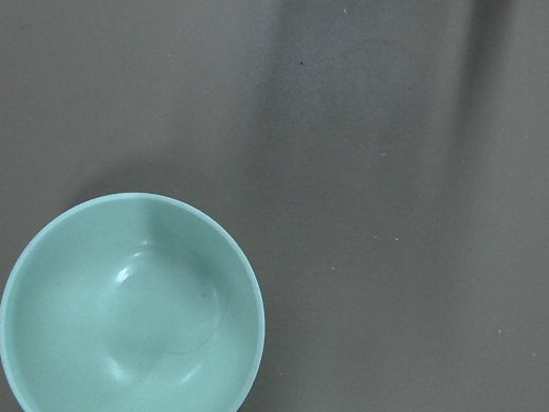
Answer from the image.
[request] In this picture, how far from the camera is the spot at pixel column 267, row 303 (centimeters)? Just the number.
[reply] 29.8
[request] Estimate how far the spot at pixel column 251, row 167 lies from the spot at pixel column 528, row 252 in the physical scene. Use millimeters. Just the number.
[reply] 179
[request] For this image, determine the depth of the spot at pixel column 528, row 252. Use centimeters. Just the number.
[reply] 30.7
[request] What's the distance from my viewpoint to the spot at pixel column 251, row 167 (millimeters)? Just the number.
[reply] 307
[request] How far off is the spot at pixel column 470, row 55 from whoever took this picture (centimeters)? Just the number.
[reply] 31.8
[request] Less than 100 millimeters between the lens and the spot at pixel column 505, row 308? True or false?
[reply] false
